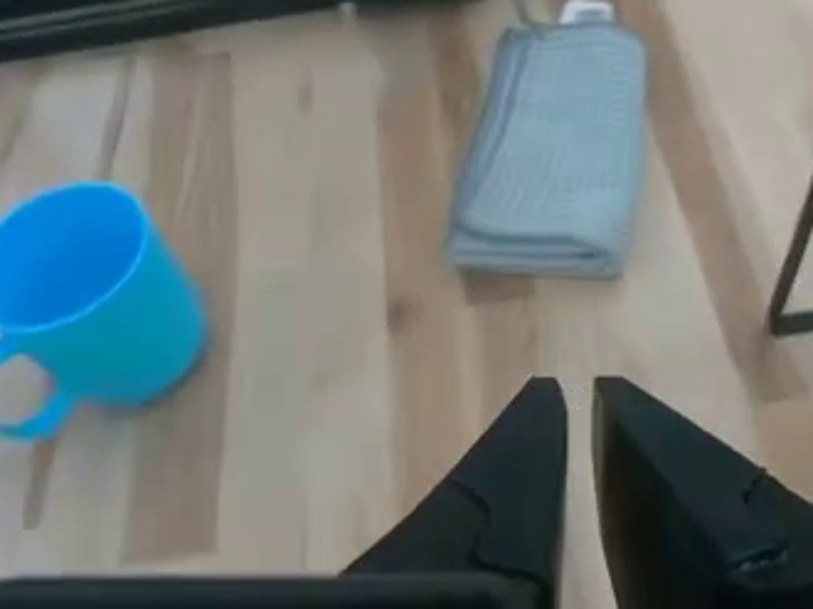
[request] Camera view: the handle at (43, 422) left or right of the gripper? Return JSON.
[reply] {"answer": "left"}
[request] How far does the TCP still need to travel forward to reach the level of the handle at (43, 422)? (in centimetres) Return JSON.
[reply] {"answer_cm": 25.0}
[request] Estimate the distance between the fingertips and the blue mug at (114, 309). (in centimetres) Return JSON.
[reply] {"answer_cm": 31.2}
